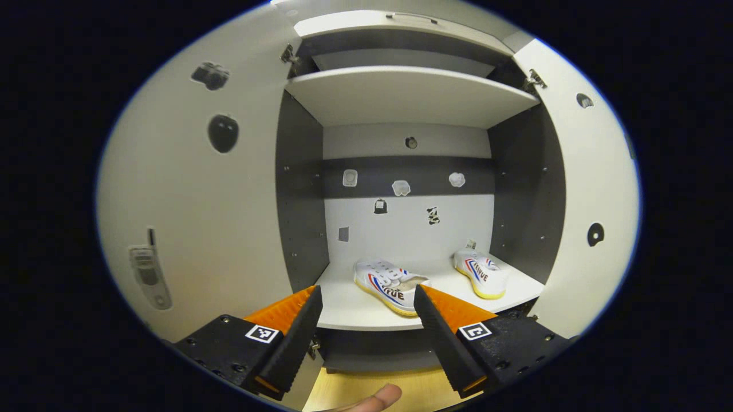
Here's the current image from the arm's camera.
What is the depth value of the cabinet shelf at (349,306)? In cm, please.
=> Approx. 28.2 cm
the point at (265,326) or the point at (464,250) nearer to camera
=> The point at (265,326)
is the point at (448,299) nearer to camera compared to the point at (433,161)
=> Yes
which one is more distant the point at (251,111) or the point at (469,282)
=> The point at (469,282)
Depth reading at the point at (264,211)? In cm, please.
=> Approx. 20.1 cm
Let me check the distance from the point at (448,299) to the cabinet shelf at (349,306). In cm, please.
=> Approx. 23.0 cm
